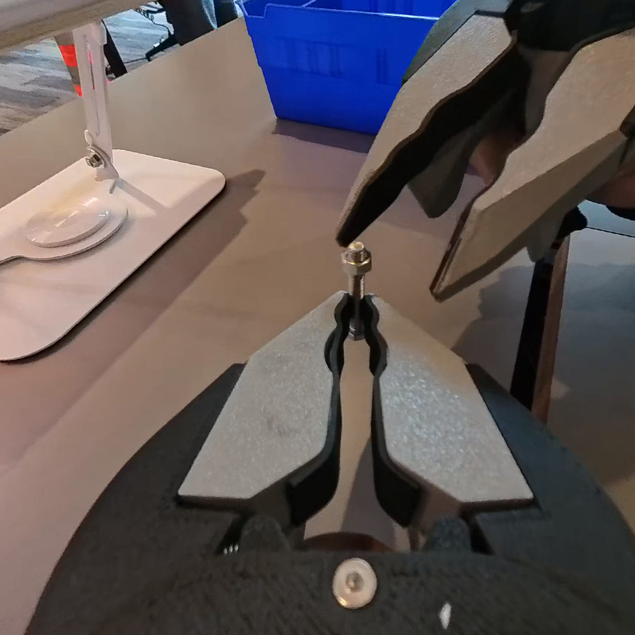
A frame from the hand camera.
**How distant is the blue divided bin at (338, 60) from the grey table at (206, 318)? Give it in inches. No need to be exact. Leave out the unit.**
11

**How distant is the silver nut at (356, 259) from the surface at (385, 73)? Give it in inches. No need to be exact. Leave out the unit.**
11

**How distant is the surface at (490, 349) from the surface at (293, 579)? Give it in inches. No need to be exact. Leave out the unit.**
8

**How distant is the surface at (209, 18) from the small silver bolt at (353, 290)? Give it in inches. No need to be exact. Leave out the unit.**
114

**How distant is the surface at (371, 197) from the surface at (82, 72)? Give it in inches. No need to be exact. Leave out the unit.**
11

